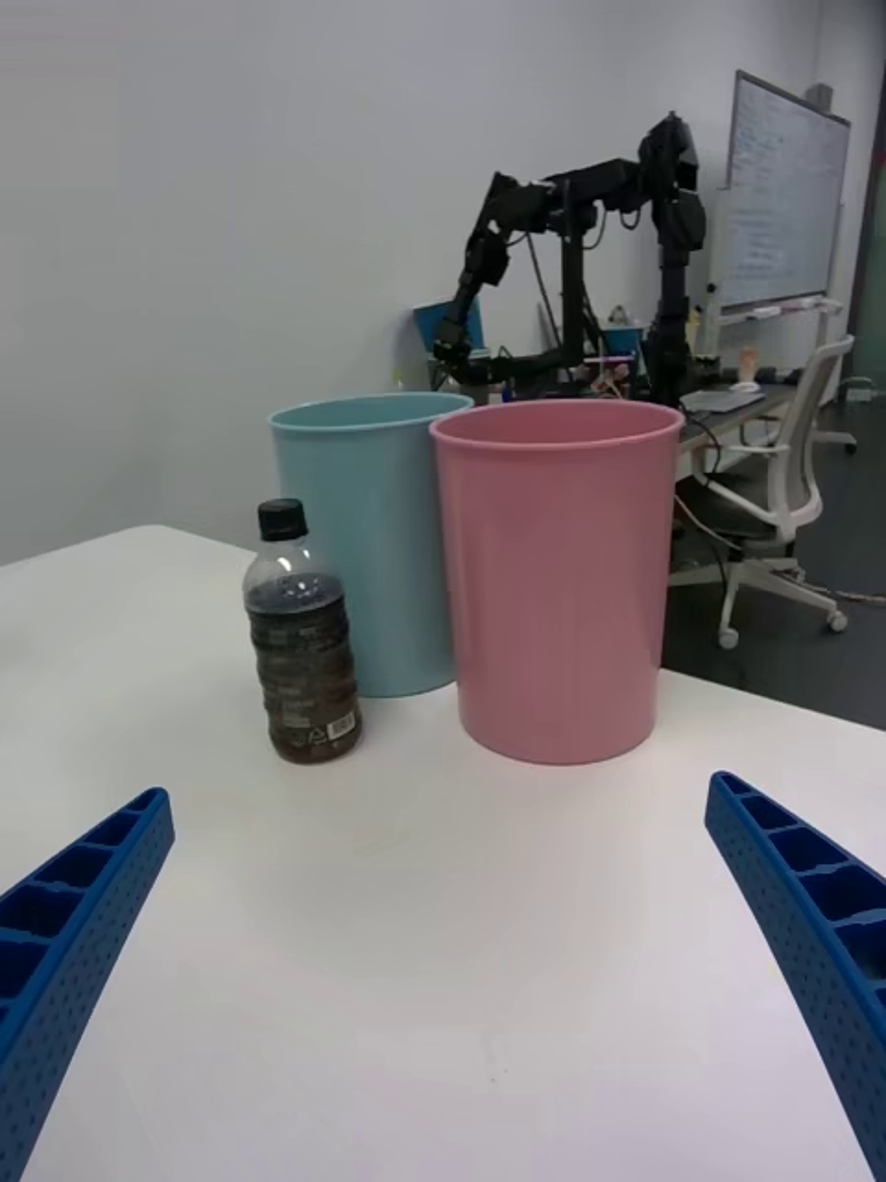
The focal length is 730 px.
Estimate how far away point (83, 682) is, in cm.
65.0
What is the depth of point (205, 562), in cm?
92.7
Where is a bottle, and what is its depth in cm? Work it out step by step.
Position in the image: (303, 632)
Edge pixels: (274, 499), (325, 762)
Span in the image = sqrt((325 - 274)^2 + (762 - 499)^2) = 268 px
Actual span ≈ 18.7 cm
Distance from the camera = focal length * actual span / span in the image = 730 * 18.7 / 268 = 50.9 cm
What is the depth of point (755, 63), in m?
3.60
